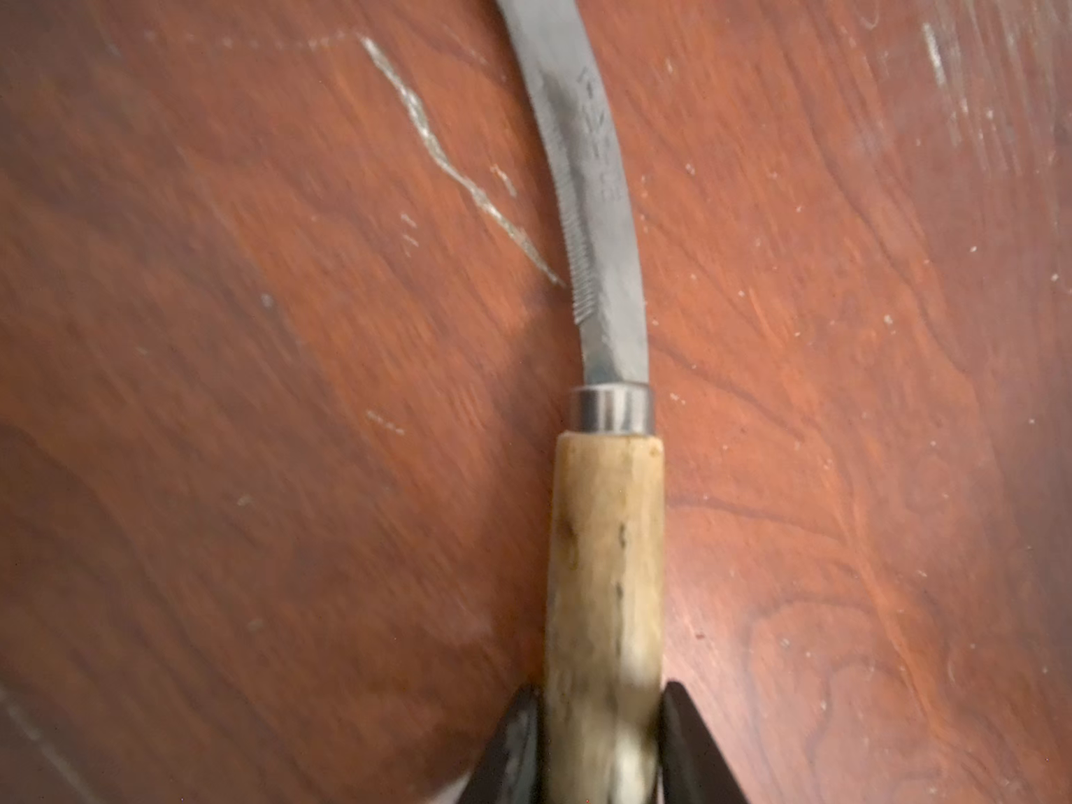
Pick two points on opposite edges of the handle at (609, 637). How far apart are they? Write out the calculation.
Actual size ~ 2.1 cm
Edge pixels: (545, 635), (662, 639)
Size in pixels = sqrt((662 - 545)**2 + (639 - 635)**2) = 117 px
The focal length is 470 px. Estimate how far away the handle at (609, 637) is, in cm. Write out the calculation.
Distance = focal length * actual size / size in pixels = 470 * 2.1 / 117 = 8.4 cm
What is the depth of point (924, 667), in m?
0.14
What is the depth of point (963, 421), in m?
0.15
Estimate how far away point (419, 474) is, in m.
0.09
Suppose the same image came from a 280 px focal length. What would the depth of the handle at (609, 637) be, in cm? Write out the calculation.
Distance = focal length * actual size / size in pixels = 280 * 2.1 / 117 = 5.0 cm
